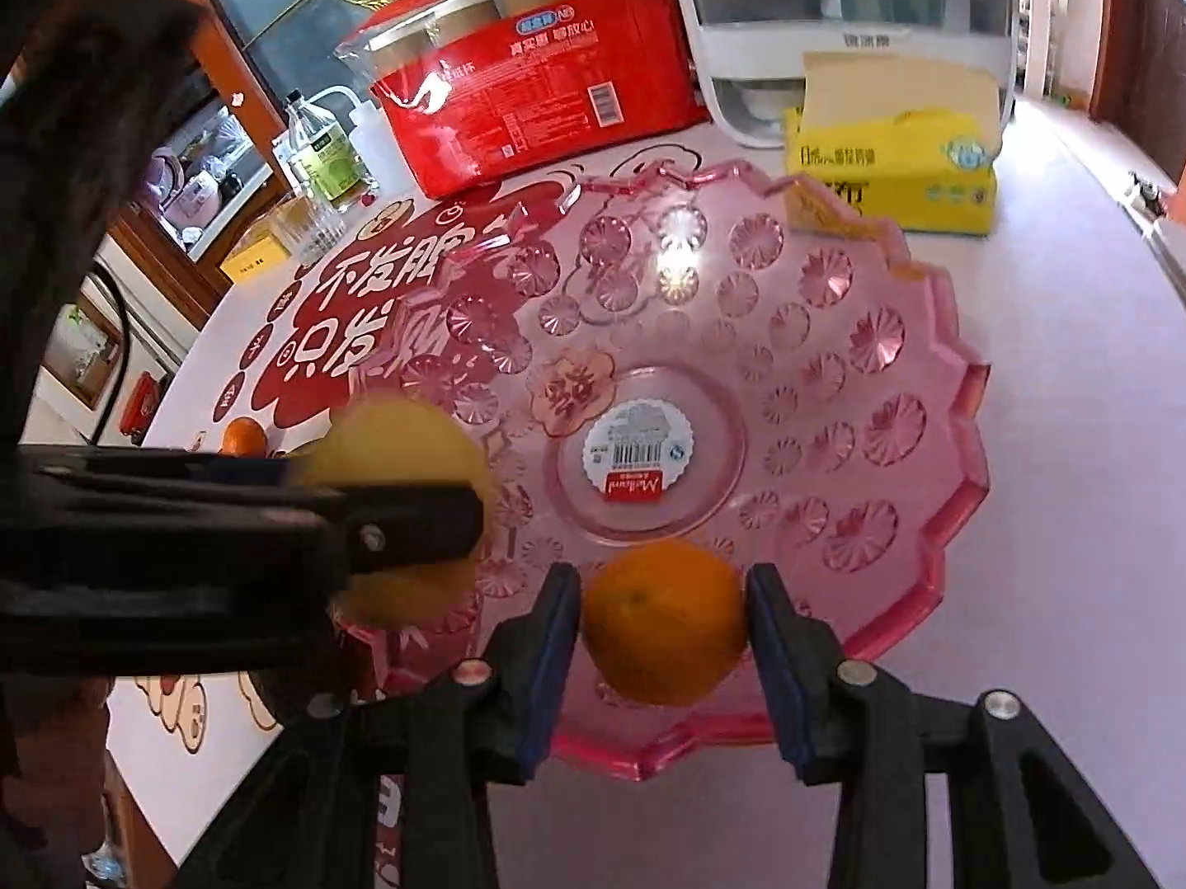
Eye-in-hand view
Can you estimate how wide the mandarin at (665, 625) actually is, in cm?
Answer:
3.5 cm.
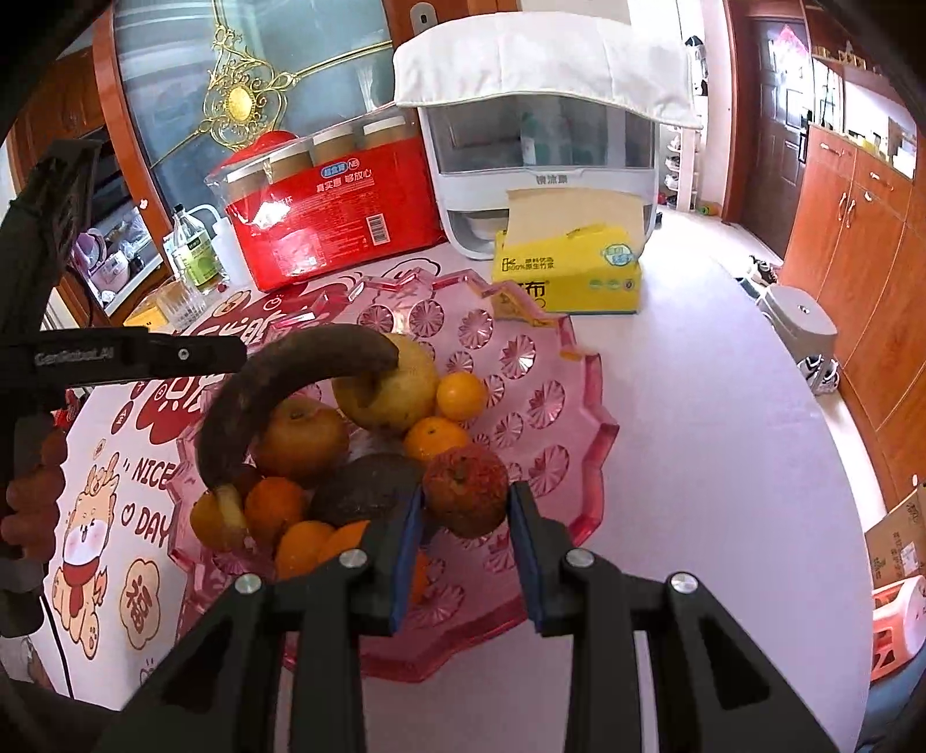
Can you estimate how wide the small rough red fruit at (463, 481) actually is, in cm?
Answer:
2.8 cm.
